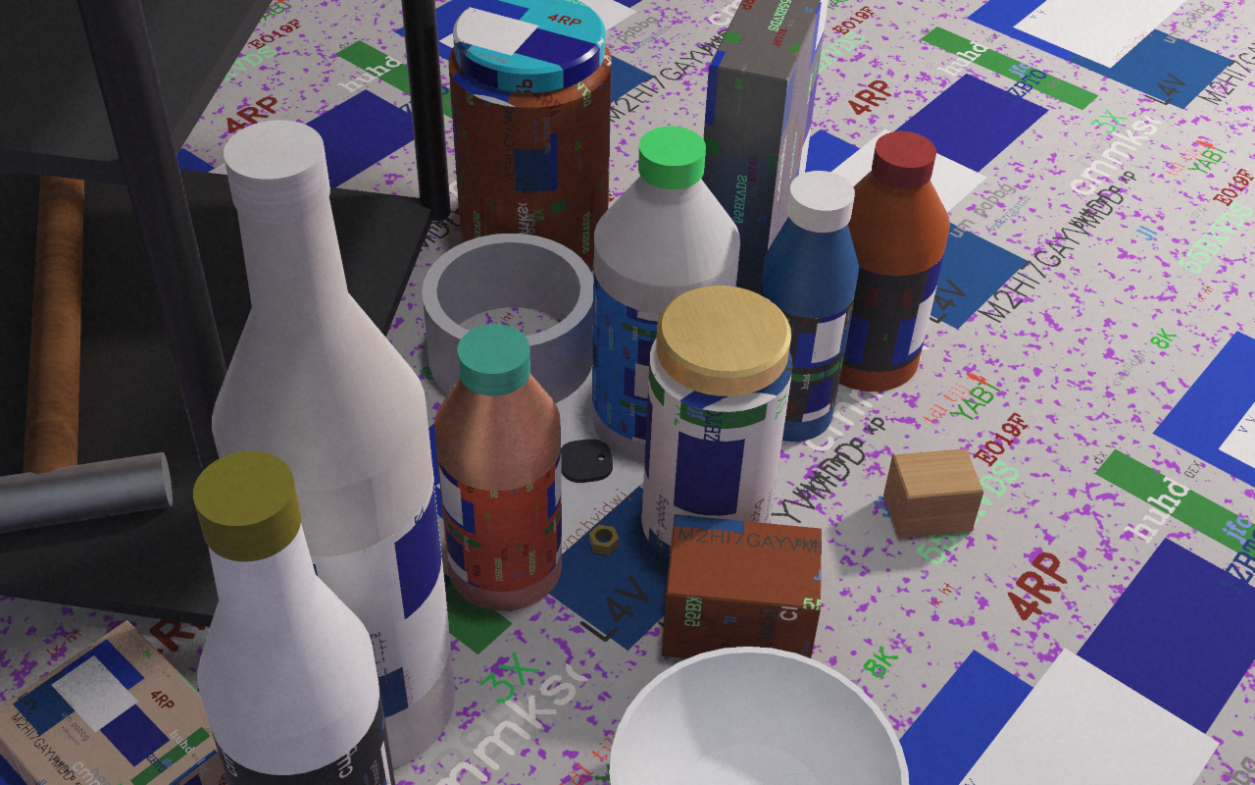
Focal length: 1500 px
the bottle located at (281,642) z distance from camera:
19 in.
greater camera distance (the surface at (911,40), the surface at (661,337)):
The surface at (911,40).
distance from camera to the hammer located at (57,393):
30 in.
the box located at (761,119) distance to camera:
29 in.
